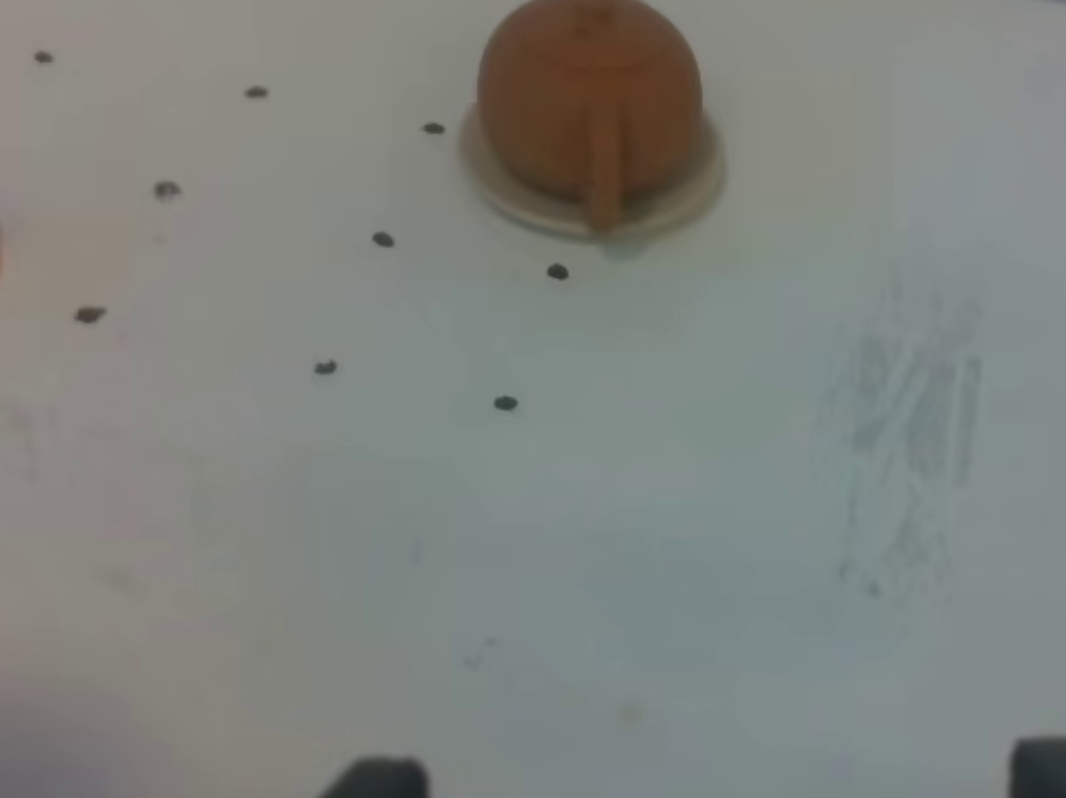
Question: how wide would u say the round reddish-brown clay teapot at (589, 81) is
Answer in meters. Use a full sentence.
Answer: From the image, the width of the round reddish-brown clay teapot at (589, 81) is estimated at 0.09 m.

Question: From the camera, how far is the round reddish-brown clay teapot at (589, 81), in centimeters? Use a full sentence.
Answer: The distance between the lens and the round reddish-brown clay teapot at (589, 81) is 50 cm.

